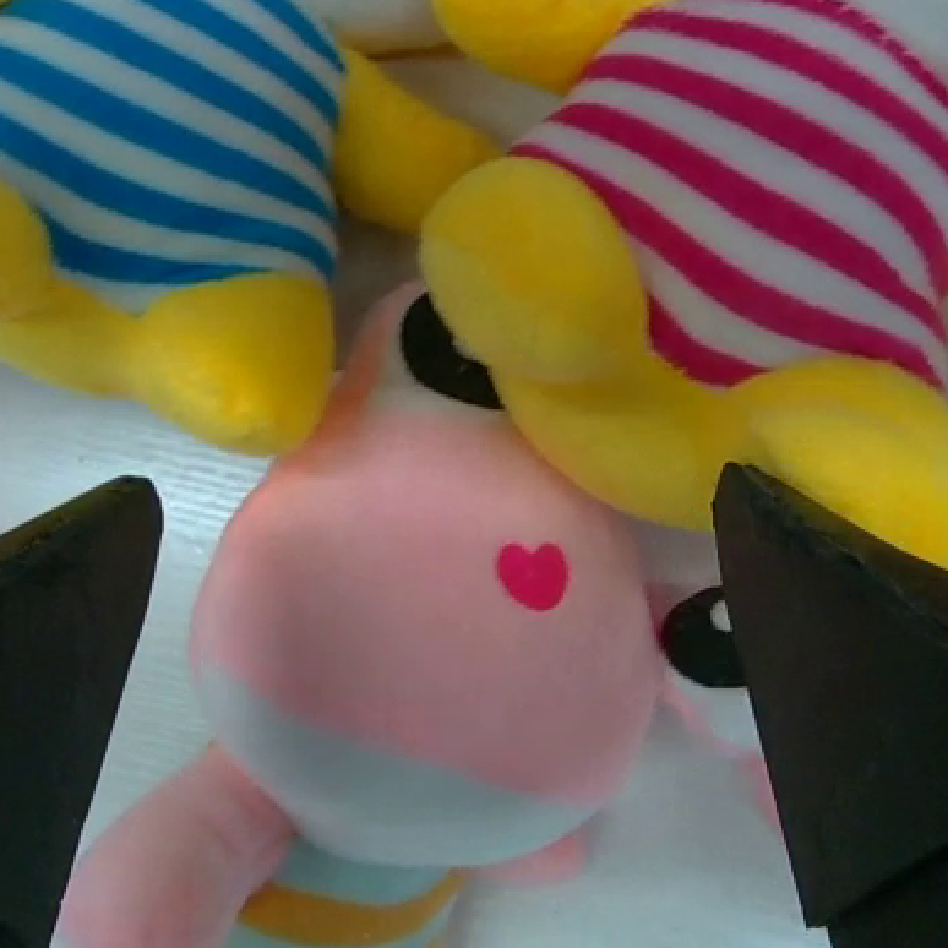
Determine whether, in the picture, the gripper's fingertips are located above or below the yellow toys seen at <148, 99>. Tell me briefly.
In the picture, the gripper's fingertips are below the yellow toys seen at <148, 99>.
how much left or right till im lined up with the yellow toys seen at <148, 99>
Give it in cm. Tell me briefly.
From here, 5.0 cm to the left.
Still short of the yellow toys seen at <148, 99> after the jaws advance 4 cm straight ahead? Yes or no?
yes
